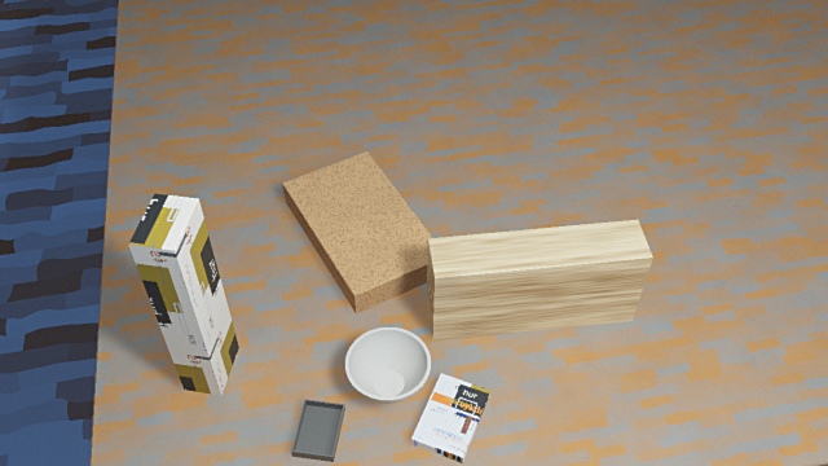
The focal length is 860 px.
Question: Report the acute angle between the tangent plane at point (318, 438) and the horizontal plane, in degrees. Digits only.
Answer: 0

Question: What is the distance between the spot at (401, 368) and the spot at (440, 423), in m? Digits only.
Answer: 0.087

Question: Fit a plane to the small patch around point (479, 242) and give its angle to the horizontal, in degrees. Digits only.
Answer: 0

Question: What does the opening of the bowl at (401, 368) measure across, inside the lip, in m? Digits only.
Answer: 0.088

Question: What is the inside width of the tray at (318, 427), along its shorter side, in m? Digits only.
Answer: 0.043

